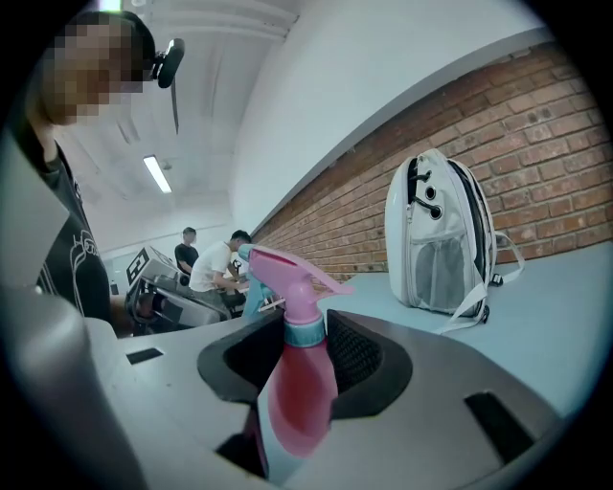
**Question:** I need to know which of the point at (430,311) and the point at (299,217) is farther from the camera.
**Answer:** The point at (299,217)

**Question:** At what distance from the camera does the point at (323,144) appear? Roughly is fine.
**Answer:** 68 centimetres

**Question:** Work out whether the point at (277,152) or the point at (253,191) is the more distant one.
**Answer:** The point at (253,191)

